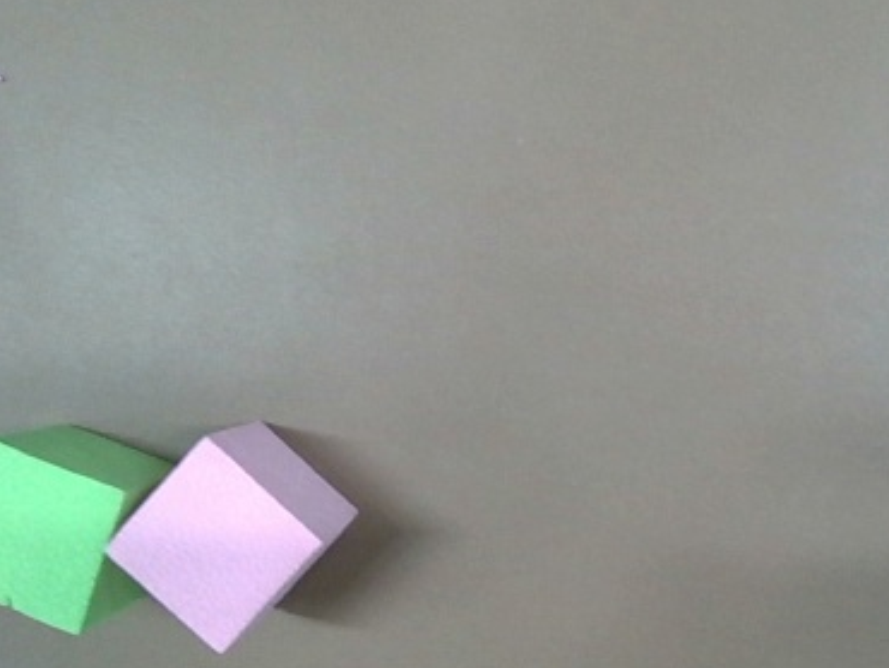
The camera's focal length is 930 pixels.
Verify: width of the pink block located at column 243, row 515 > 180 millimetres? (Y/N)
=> N
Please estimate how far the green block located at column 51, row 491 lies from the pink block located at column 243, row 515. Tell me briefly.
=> My estimate is 77 millimetres.
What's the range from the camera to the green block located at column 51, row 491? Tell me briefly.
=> Depth: 355 millimetres.
